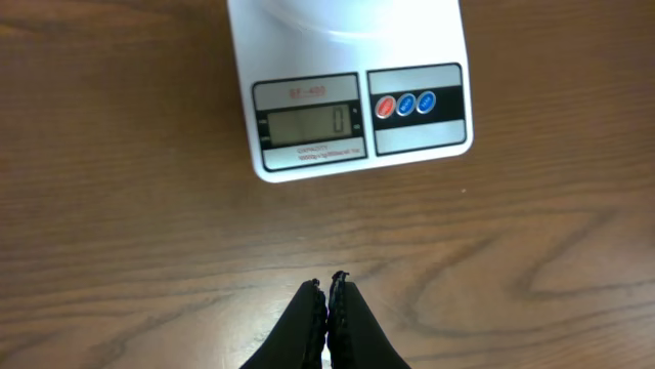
<question>I want to know how far the surface at [367, 98] is from the surface at [183, 354]. (Unit: centimeters) Digits only.</question>
<answer>20.1</answer>
<question>I want to know how far the surface at [576, 155] is from the surface at [429, 52]. (Unit: centimeters) Digits only.</question>
<answer>15.4</answer>
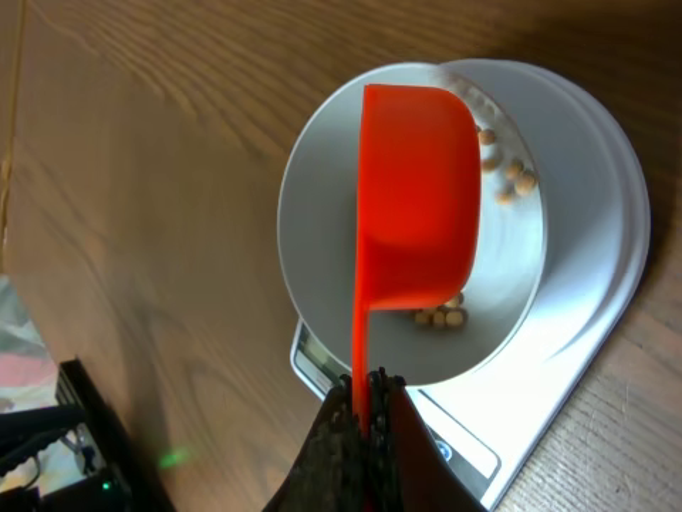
<question>I want to know how far the surface at [570, 178] is from the surface at [604, 371]. (Unit: centimeters) Digits only.</question>
<answer>9.2</answer>
<question>I want to know how far the surface at [333, 229] is from the surface at [49, 350]. (Unit: centimeters) Digits only.</question>
<answer>66.9</answer>
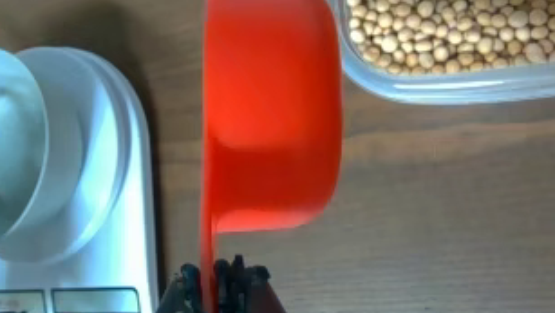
<question>I want to know how far the surface at [360, 142] is from the surface at [458, 142]. (Unit: centimeters) Digits only.</question>
<answer>4.9</answer>
<question>I want to know how far the surface at [514, 38] is from the surface at [109, 40]. (Unit: centimeters) Digits only.</question>
<answer>26.0</answer>
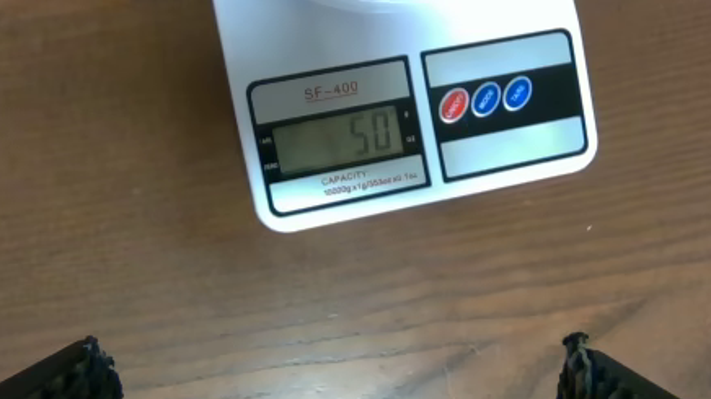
<question>I want to know how far the surface at [4, 114] is from the surface at [578, 228]. (Unit: centimeters) Digits only.</question>
<answer>25.6</answer>
<question>I want to know how far the surface at [145, 132] is from the surface at [671, 101]. (Unit: centimeters) Digits only.</question>
<answer>24.5</answer>
